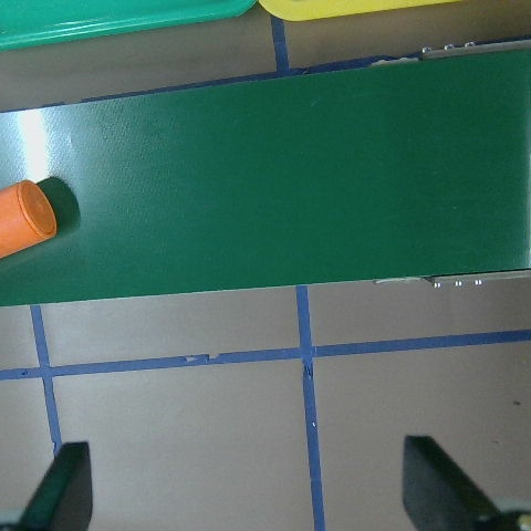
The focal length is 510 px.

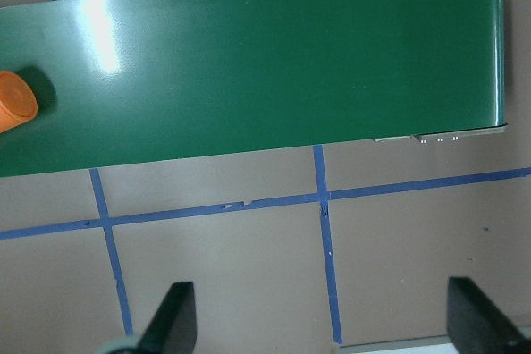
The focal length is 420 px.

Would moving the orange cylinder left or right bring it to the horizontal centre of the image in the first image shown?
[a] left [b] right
b

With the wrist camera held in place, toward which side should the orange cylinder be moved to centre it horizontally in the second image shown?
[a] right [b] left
a

